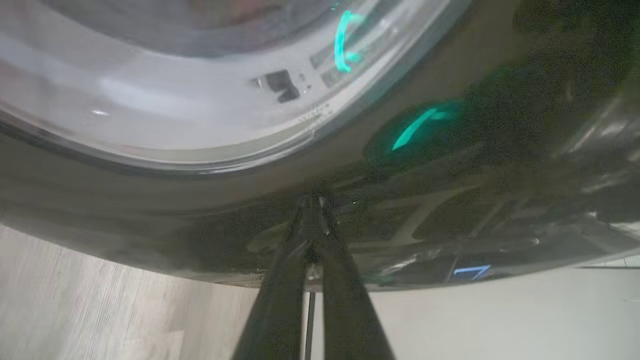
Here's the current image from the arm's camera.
I want to know how far the surface at column 111, row 286 is from the camera.
[A] 267 mm
[B] 543 mm

B

Tell which is farther away: the surface at column 187, row 315 or the surface at column 109, row 292.
[A] the surface at column 109, row 292
[B] the surface at column 187, row 315

B

Distance of the surface at column 66, row 286 relative to the surface at column 111, row 286?
[A] 33 mm
[B] 47 mm
[C] 97 mm
[D] 68 mm

C

So how far away from us is the surface at column 83, row 291 in this picture?
[A] 849 mm
[B] 2625 mm
[C] 1493 mm
[D] 483 mm

D

How much further from the camera does the surface at column 232, row 299 appear to be than the surface at column 66, row 286?
[A] 2618 mm
[B] 952 mm
[C] 1579 mm
[D] 574 mm

D

How far away does the surface at column 67, row 323 sit from the point where this was shot?
[A] 109 mm
[B] 913 mm
[C] 221 mm
[D] 449 mm

D

The surface at column 109, row 292 to the surface at column 83, row 291, how far?
[A] 61 mm
[B] 34 mm

A

